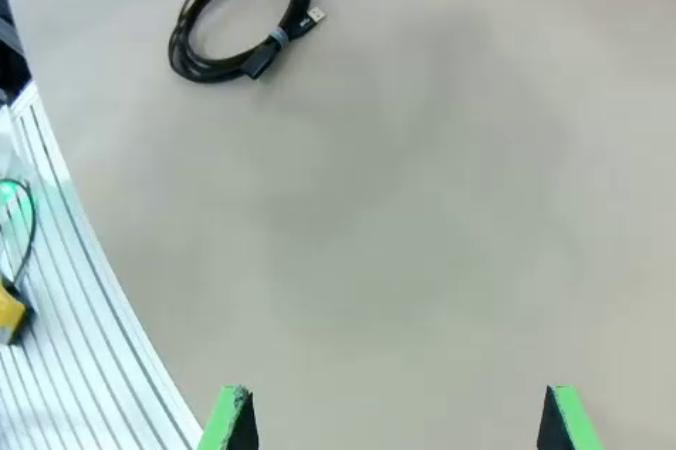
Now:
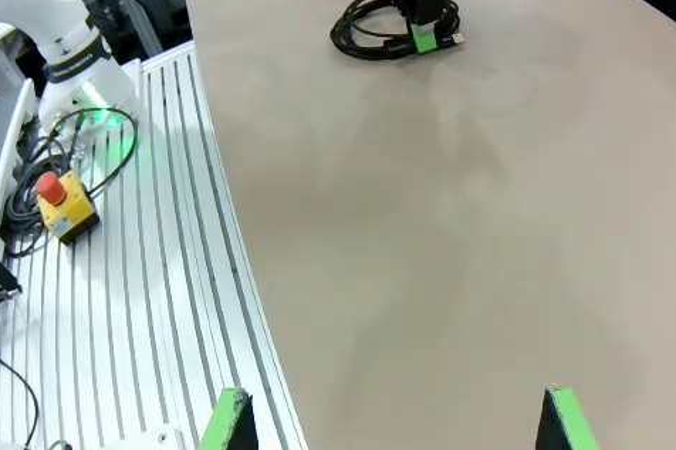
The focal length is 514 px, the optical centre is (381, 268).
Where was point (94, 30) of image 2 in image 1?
out of view
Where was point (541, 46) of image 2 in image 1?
out of view
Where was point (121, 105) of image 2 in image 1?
[6, 172]
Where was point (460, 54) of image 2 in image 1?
[322, 35]
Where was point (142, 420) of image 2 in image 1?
out of view
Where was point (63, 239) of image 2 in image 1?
[10, 342]
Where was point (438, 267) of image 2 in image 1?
[363, 350]
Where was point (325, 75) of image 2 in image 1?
[180, 112]
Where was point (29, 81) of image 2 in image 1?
out of view
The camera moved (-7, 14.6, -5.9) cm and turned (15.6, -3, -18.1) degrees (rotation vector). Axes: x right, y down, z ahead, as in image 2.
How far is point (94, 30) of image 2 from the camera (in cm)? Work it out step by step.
Match in image 1: out of view, so can't triangulate
Depth by eye ≈ 75.6 cm
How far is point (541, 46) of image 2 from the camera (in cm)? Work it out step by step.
Match in image 1: out of view, so can't triangulate
Depth by eye ≈ 53.6 cm
